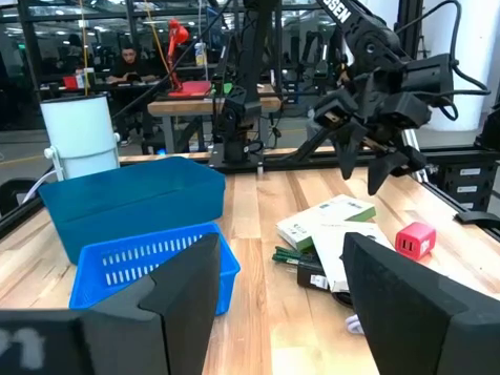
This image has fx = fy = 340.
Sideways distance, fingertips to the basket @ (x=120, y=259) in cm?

16.6 left

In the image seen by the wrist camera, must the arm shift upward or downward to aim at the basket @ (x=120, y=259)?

down

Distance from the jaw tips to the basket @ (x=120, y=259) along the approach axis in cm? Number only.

24.4

